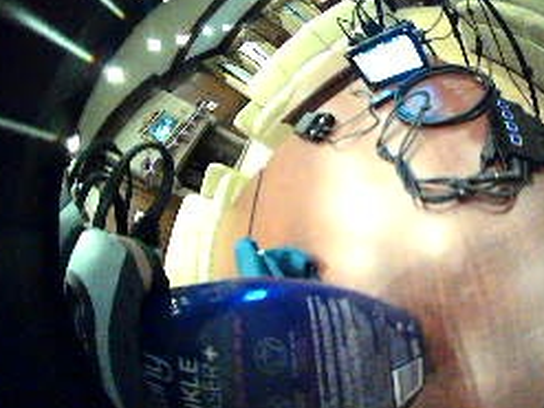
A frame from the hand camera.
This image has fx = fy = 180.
Question: What distance is the spot at pixel (388, 270) from the camera at? Answer in a sentence.
Answer: The picture puts the spot at pixel (388, 270) at a depth of 16.1 cm.

Question: what is distance of the spot at pixel (375, 210) to the camera
Answer in a sentence.
Answer: From the lens, the spot at pixel (375, 210) is about 20.1 cm away.

Question: I want to know how far the spot at pixel (470, 347) is from the camera. Answer in a sentence.
Answer: Measured from the camera, the spot at pixel (470, 347) is 4.9 cm away.

Question: Does the gap between the lens and the spot at pixel (377, 252) exceed 40 cm? Write 1 for yes and 0 for no.
Answer: 0

Question: Please determine how far apart the spot at pixel (450, 208) and the spot at pixel (353, 226) are. Answer in a sentence.
Answer: Taking depth into account, the spot at pixel (450, 208) and the spot at pixel (353, 226) are 13.5 cm apart.

Question: Is the spot at pixel (399, 93) farther from the camera than the spot at pixel (450, 208)? Write 1 for yes and 0 for no.
Answer: 1

